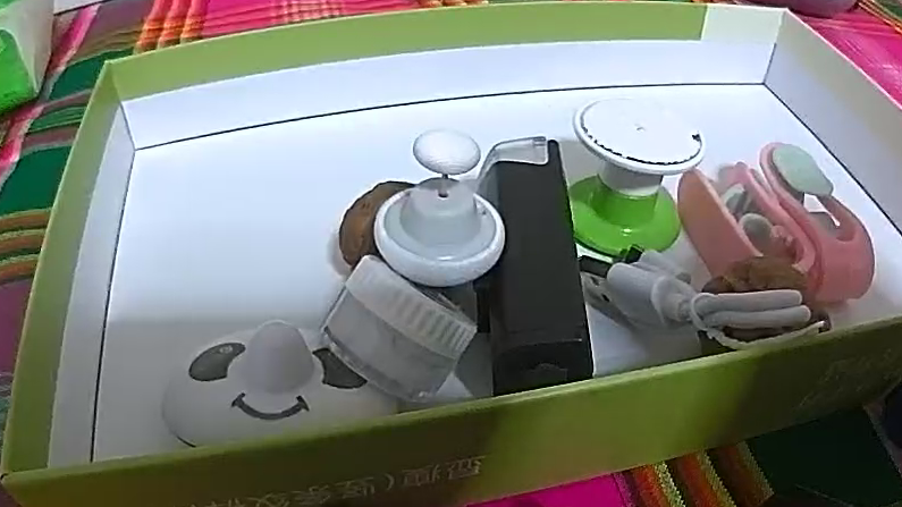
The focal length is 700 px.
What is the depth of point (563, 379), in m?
0.13
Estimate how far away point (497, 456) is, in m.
0.12
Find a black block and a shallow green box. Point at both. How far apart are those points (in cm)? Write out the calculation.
Black block: at (538, 276), depth ≈ 13.6 cm
Shallow green box: at (331, 463), depth ≈ 10.9 cm
Offset across the image ≈ 4.9 cm
Depth offset = 13.6 - 10.9 = 2.7 cm
Distance = sqrt(offset across the image^2 + depth offset^2) = sqrt(4.9^2 + 2.7^2) = 5.6 cm
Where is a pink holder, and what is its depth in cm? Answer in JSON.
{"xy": [774, 230], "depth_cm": 16.2}
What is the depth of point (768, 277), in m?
0.14
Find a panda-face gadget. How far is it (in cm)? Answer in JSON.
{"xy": [264, 383], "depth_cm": 12.2}
